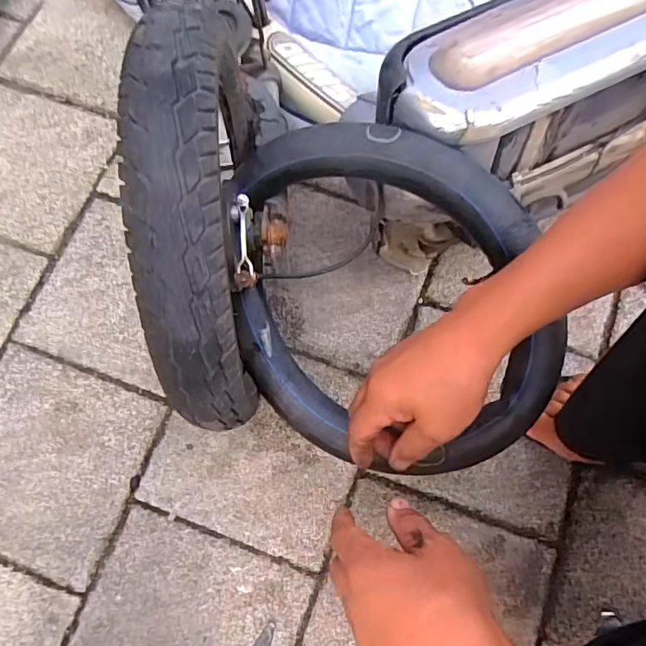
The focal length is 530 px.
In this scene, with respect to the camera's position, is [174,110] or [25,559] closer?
[174,110]

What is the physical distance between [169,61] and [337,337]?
0.42m

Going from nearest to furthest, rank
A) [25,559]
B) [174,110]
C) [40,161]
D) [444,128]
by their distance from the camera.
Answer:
[174,110]
[444,128]
[25,559]
[40,161]

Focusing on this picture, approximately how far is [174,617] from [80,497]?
0.18m

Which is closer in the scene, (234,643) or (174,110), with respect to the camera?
(174,110)

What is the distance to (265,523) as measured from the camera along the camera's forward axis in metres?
0.61

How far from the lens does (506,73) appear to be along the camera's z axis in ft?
1.73

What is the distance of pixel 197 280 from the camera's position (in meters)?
0.35

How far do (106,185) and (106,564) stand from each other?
532 mm

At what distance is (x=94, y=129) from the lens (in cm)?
82.8

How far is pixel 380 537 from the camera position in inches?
23.84

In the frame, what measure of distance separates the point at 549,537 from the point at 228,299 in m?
0.49

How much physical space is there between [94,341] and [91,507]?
21.9 cm

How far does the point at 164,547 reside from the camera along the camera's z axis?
1.947 feet

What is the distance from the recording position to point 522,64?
53.0 cm

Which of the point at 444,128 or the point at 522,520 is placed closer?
the point at 444,128

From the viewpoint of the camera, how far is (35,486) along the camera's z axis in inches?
24.21

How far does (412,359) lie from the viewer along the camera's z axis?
405mm

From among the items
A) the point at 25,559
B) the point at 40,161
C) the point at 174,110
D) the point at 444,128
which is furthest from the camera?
the point at 40,161

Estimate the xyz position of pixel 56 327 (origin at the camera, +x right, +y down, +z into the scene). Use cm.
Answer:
(-36.0, 0.9, 70.4)

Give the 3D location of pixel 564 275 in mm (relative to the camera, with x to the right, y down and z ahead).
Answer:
(167, -30, 384)

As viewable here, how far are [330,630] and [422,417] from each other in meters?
0.32

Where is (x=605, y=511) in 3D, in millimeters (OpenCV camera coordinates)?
(338, 229, 625)
